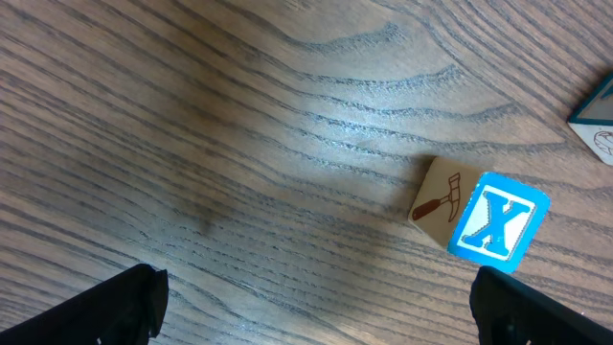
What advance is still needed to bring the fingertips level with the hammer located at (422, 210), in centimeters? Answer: 3.5 cm
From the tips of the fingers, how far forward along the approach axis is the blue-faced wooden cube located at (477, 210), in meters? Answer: 0.018 m
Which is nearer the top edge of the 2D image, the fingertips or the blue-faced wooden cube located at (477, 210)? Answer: the blue-faced wooden cube located at (477, 210)
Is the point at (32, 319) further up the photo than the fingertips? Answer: no
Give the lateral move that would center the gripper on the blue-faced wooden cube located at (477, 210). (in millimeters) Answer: right 58 mm
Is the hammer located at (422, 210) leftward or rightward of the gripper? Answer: right
